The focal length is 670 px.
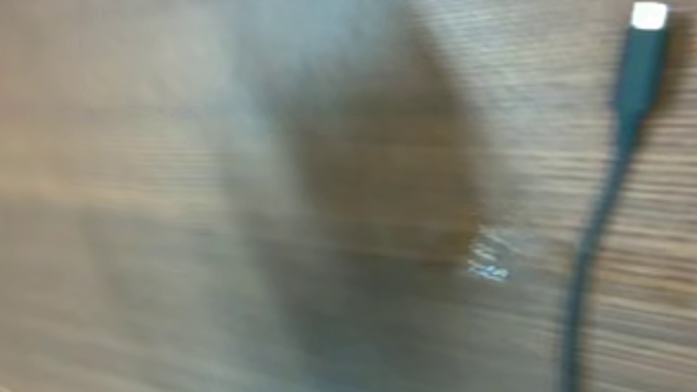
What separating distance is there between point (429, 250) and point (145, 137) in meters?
0.167

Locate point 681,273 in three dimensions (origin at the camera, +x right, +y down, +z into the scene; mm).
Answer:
(96, 22, 193)

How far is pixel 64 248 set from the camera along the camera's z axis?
14.50 inches

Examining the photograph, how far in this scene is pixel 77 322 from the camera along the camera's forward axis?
1.181 feet

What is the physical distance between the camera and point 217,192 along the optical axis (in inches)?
11.85

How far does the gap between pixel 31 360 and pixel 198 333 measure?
0.147 metres

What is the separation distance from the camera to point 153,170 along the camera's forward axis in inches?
12.88

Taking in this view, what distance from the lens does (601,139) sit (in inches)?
8.19

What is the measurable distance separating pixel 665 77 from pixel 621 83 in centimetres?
1.2

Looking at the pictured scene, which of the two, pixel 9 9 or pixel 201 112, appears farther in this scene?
pixel 9 9

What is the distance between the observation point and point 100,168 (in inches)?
13.89

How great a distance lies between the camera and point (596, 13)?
0.211 metres

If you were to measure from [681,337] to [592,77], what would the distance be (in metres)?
0.082

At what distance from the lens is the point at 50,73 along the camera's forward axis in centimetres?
38.3

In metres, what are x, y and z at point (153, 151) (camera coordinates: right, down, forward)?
(-0.096, -0.021, 0.328)

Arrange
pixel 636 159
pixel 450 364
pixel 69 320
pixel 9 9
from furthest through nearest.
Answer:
pixel 9 9
pixel 69 320
pixel 450 364
pixel 636 159

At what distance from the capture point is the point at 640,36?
19.5 cm

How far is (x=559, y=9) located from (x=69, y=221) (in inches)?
10.97

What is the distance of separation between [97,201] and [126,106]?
54 mm

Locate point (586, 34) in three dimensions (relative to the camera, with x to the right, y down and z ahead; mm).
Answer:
(74, -50, 212)

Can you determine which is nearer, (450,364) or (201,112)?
(450,364)

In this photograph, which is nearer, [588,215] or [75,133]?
[588,215]

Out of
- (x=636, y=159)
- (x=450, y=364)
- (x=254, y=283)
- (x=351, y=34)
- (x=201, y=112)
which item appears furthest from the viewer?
(x=201, y=112)
